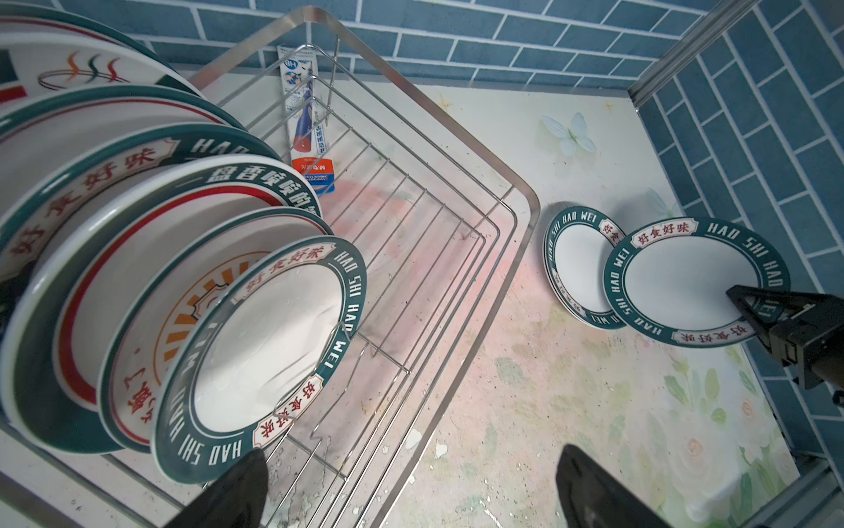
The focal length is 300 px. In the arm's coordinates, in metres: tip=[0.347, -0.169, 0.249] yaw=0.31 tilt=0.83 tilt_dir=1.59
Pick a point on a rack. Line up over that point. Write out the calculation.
Rack: pixel (435, 210)
Spot straight below the gripper: (339, 413)
Error right in the image ≈ 0.114 m
Error up in the image ≈ 0.243 m
Image right, in the arm's axes = (cos(yaw), sin(yaw)) = (cos(0.31), sin(0.31)) = (0.952, 0.305)
Image up, in the arm's axes = (-sin(yaw), cos(yaw)) = (-0.305, 0.952)
Move = error right × image right + error up × image up = 0.114 × (0.952, 0.305) + 0.243 × (-0.305, 0.952) = (0.034, 0.266) m
Goal = tip + move = (0.347, -0.169) + (0.034, 0.266) = (0.381, 0.097) m
Length of the move = √(0.034² + 0.266²) = 0.268 m
Lined up before moving (within 0.02 m)? 0.268 ≥ 0.02, so no
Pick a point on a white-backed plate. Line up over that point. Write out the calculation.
White-backed plate: pixel (282, 226)
Spot straight below the gripper: (339, 413)
Error right in the image ≈ -0.058 m
Error up in the image ≈ 0.120 m
Image right, in the arm's axes = (cos(yaw), sin(yaw)) = (cos(0.31), sin(0.31)) = (0.952, 0.305)
Image up, in the arm's axes = (-sin(yaw), cos(yaw)) = (-0.305, 0.952)
Move = error right × image right + error up × image up = -0.058 × (0.952, 0.305) + 0.120 × (-0.305, 0.952) = (-0.092, 0.097) m
Goal = tip + move = (0.347, -0.169) + (-0.092, 0.097) = (0.255, -0.072) m
Length of the move = √((-0.092)² + 0.097²) = 0.134 m
Lined up before moving (within 0.02 m)? 0.134 ≥ 0.02, so no
